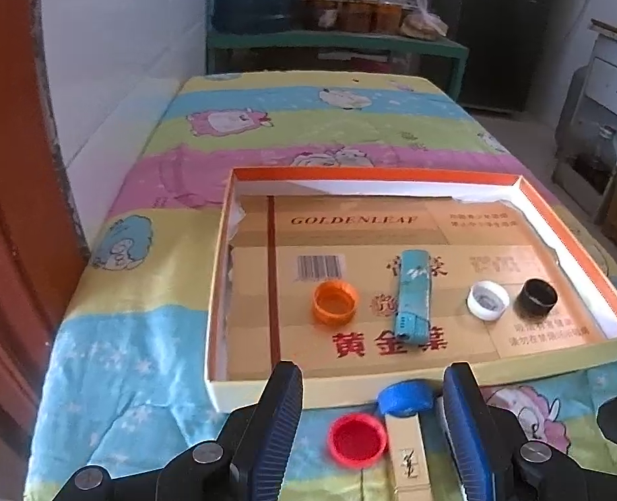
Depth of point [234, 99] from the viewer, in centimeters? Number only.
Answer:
63.8
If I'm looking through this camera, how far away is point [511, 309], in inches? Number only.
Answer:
11.3
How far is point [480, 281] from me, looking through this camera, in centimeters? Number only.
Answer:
29.0
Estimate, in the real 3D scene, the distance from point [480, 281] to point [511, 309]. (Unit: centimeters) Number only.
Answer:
3.4
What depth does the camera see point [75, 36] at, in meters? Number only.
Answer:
0.277
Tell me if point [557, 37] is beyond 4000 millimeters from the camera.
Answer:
Nope.
